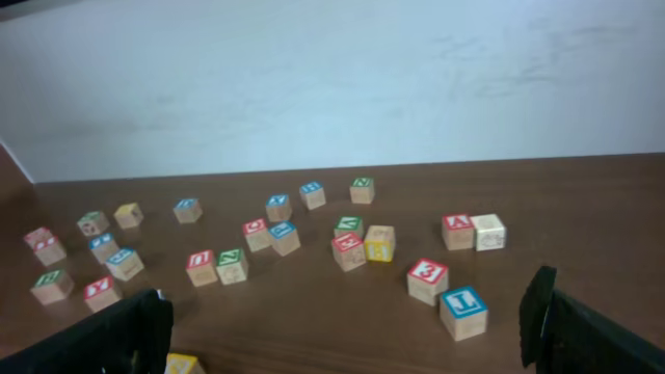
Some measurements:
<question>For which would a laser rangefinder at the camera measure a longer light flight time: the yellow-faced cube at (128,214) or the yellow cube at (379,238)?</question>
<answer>the yellow-faced cube</answer>
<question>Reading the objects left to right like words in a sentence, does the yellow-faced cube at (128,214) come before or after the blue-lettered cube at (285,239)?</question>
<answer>before</answer>
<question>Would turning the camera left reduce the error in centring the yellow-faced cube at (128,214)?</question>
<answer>yes</answer>
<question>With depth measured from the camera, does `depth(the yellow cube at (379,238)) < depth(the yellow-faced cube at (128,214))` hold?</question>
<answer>yes</answer>
